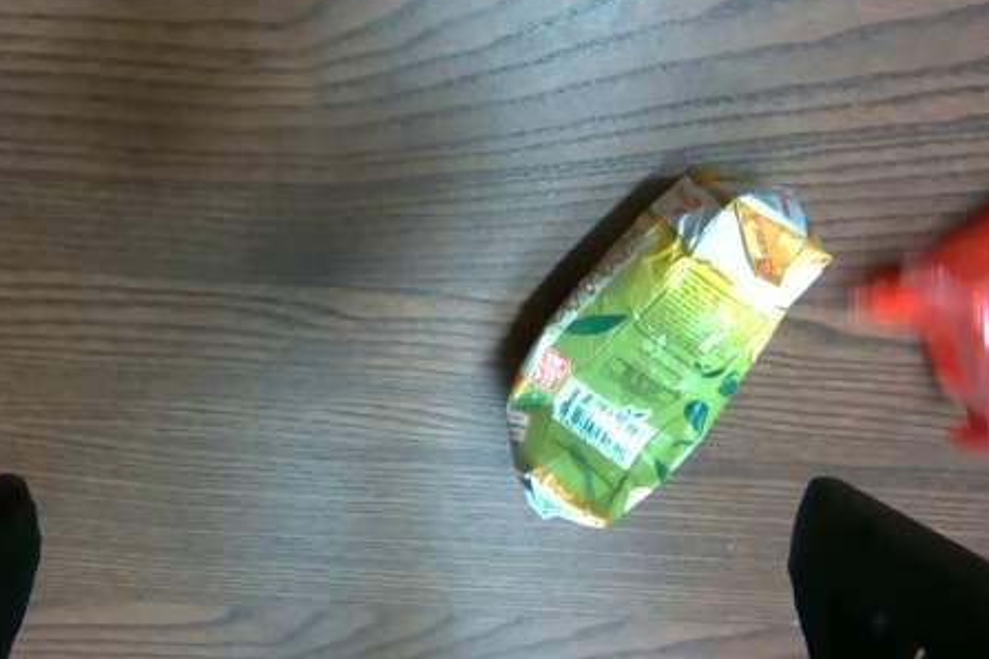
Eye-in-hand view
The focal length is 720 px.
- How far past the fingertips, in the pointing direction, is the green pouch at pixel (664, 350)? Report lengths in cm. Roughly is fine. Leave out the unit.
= 14
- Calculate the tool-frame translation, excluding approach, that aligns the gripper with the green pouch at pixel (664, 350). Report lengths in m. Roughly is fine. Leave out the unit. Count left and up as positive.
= (-0.09, -0.06)
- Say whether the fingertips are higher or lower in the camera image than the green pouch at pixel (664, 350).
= lower
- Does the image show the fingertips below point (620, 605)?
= no
